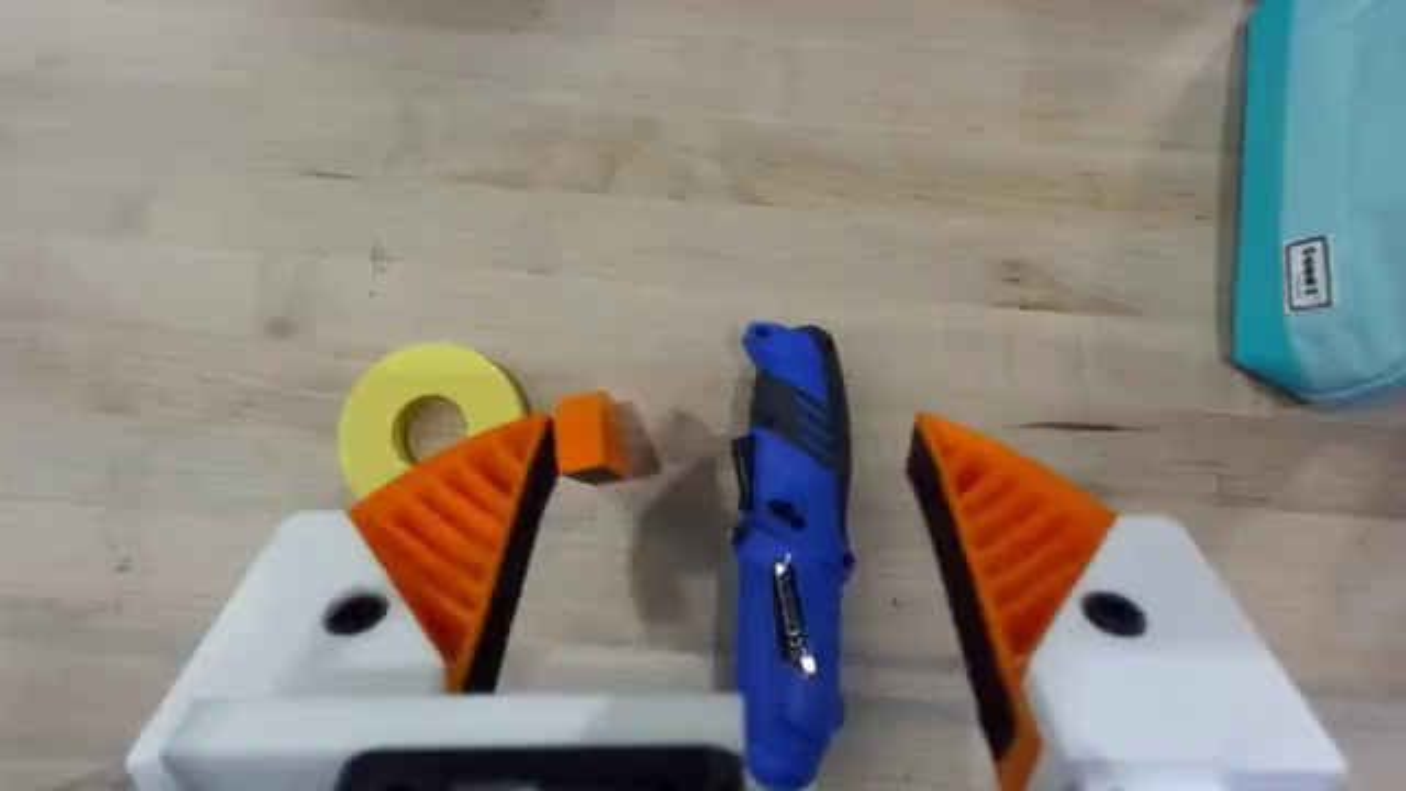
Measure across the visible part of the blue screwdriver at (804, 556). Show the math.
Real span ≈ 5.3 cm
Edge pixels: (734, 556), (853, 556)
Span in the image = 853 - 734 = 119 px
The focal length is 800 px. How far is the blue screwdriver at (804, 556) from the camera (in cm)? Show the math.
Distance = focal length × real span / span in the image = 800 × 5.3 / 119 = 35.6 cm
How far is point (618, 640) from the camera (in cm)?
38.4
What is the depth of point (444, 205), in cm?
42.4
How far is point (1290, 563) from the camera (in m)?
0.387
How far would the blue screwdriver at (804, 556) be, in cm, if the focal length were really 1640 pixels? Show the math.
Distance = focal length × real span / span in the image = 1640 × 5.3 / 119 = 73.0 cm
